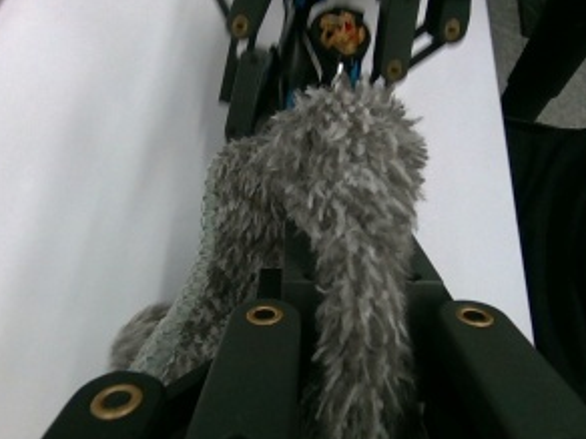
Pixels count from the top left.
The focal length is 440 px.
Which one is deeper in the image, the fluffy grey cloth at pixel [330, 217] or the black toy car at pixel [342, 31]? black toy car
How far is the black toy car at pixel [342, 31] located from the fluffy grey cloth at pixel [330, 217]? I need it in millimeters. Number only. 88
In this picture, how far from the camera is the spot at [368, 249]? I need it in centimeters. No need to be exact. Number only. 7
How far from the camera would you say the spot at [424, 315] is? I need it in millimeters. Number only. 74
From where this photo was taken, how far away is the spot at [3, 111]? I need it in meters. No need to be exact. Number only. 0.20
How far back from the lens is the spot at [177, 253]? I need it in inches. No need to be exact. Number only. 7
